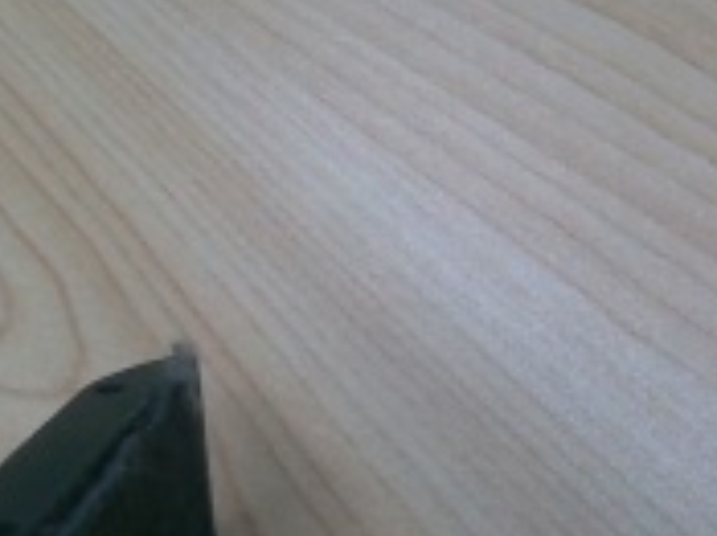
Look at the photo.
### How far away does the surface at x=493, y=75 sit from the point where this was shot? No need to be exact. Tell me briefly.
15 centimeters.

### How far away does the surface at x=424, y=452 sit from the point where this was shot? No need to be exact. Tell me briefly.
11 centimeters.

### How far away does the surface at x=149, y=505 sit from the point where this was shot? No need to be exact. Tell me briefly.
8 centimeters.

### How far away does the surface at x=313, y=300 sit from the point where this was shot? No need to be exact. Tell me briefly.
13 centimeters.

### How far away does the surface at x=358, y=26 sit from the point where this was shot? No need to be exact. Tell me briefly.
16 centimeters.

